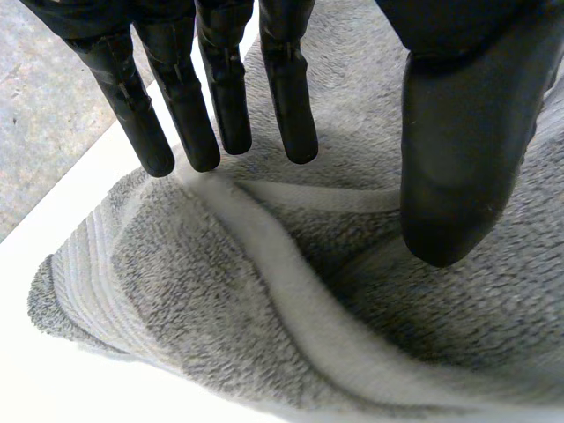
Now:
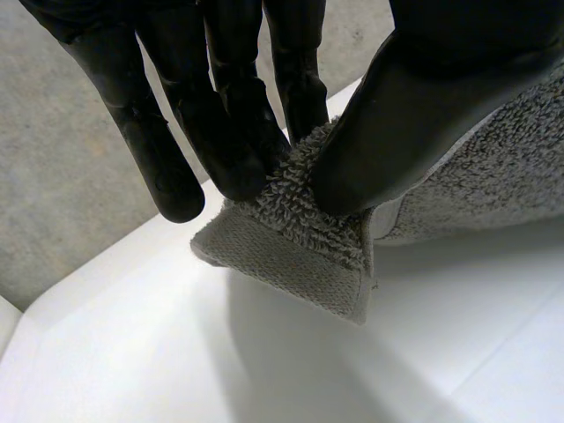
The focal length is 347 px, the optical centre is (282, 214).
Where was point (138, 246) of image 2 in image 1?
[17, 243]
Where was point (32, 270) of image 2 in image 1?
out of view
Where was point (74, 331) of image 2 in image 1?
out of view
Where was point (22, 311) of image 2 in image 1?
out of view
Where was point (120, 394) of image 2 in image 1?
[20, 370]
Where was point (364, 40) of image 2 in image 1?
out of view
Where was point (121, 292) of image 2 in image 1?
[5, 289]
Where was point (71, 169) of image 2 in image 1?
out of view
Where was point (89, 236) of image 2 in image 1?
out of view
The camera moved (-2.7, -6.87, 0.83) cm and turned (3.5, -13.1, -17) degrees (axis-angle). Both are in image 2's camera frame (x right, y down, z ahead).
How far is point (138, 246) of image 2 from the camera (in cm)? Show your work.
In image 1: (17, 243)
Lens distortion: small
With the camera's turn undone = (17, 243) rotated by (-3.5, 13.1, 17) degrees = (124, 201)
Disparity in y = 201 − 246 = -45 px
Pixels from centre = 201 − 214 = -13 px
Depth = (focal length × move down − pixels from centre × move ahead) / disparity = (347 × (-6.87) − (-13) × 0.83) / (-45) = (-2383.89 − (-10.79)) / (-45) = -2373.1 / (-45) = 52.7 cm
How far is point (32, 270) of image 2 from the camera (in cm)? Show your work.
In image 1: out of view, so can't triangulate
Estimated depth ≈ 55.8 cm
